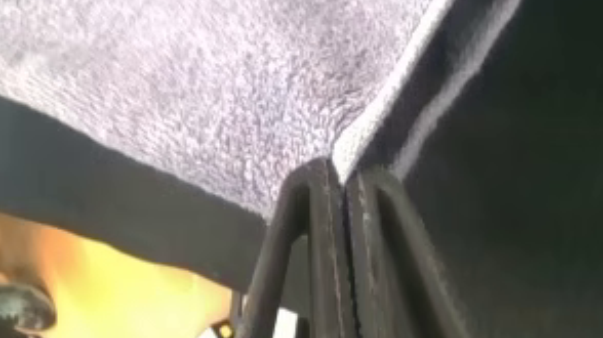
**Question:** how far behind the surface at column 247, row 242, depth-wise, is the surface at column 46, row 148? Report lengths in centimetres. Round it.
**Answer:** approx. 9 cm

**Question:** The surface at column 33, row 212 closer than 30 cm to the lens?
**Answer:** no

**Question:** If I drew a straight line from the surface at column 46, row 148 to the surface at column 33, row 212, how long would it be? Report lengths in centimetres. Round it.
**Answer:** approx. 5 cm

**Question:** What's the range from the camera to the surface at column 532, row 244? Report lengths in centimetres. Round it.
**Answer:** approx. 27 cm

**Question:** In this picture, how far from the camera is the surface at column 161, row 218? Report lengths in centimetres. Round it.
**Answer:** approx. 38 cm

**Question:** depth of the surface at column 23, row 136
Report lengths in centimetres. Round it.
**Answer:** approx. 45 cm

**Question:** Tell me how far into the scene the surface at column 497, row 50 sits, measured from the camera. Report lengths in centimetres. Round it.
**Answer:** approx. 27 cm

